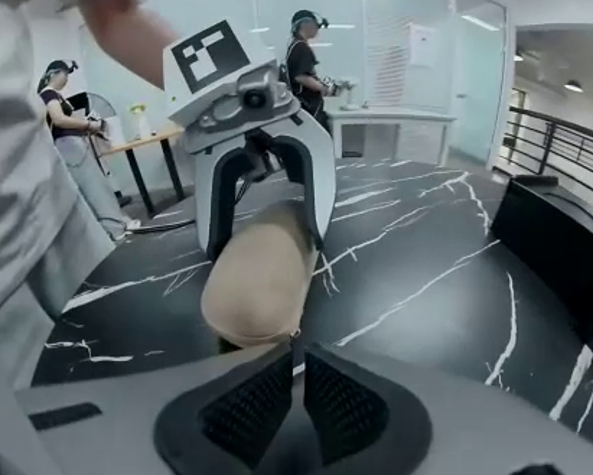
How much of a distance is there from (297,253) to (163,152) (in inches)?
85.60

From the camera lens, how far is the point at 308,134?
0.530 feet

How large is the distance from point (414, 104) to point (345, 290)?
2.861 meters

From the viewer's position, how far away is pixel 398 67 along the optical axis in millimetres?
1909

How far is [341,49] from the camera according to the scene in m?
1.836

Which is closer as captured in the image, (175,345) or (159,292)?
(175,345)

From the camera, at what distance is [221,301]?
13.1 centimetres

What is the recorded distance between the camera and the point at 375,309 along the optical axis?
168 mm

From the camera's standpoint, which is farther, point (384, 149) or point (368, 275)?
point (384, 149)

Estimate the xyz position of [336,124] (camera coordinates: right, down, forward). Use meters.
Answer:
(0.286, -0.800, 1.433)

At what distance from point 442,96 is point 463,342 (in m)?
3.075

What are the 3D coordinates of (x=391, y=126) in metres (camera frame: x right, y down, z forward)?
(1.083, -1.269, 2.210)

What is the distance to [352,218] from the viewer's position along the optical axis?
0.944 ft

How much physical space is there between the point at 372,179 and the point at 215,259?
0.340m

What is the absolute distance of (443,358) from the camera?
12.5 cm

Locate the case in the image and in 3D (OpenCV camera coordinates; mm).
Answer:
(260,276), at (-23, 24, 134)

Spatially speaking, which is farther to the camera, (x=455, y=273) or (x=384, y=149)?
(x=384, y=149)

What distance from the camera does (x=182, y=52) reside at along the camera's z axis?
0.130 meters
